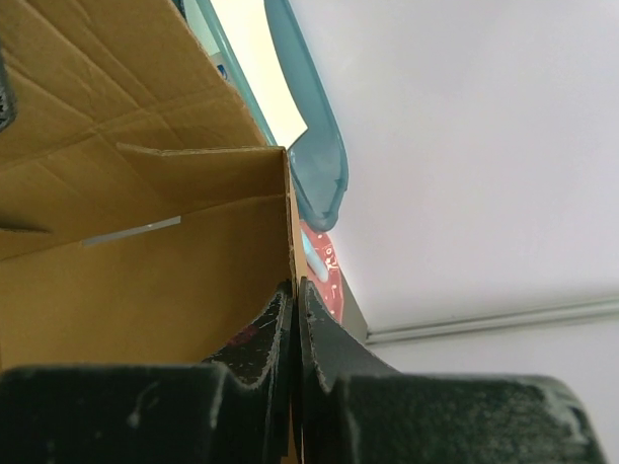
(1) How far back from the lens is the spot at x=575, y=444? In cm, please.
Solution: 3.0 centimeters
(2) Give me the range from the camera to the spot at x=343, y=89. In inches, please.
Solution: 23.8 inches
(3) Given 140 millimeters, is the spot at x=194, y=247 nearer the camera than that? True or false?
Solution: false
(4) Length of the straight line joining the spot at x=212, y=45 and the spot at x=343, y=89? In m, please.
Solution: 0.281 meters
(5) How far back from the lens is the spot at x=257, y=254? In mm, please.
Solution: 200 millimeters
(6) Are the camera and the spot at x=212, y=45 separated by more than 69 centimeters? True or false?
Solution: false
